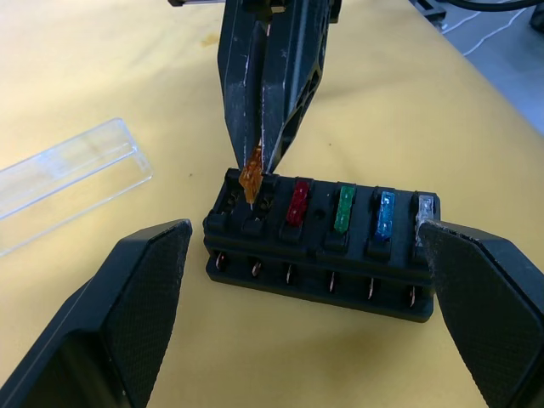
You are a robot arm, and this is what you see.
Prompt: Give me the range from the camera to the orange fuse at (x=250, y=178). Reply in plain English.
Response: The depth is 0.116 m.

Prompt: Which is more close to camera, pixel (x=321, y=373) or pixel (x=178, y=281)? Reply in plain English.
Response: Pixel (x=178, y=281) is nearer the lens.

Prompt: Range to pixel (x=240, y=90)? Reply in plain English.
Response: Its depth is about 0.112 m.

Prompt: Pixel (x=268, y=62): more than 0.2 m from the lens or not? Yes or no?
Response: no

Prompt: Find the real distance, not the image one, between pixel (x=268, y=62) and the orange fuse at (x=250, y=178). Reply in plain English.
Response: I'd say 0.038 m.

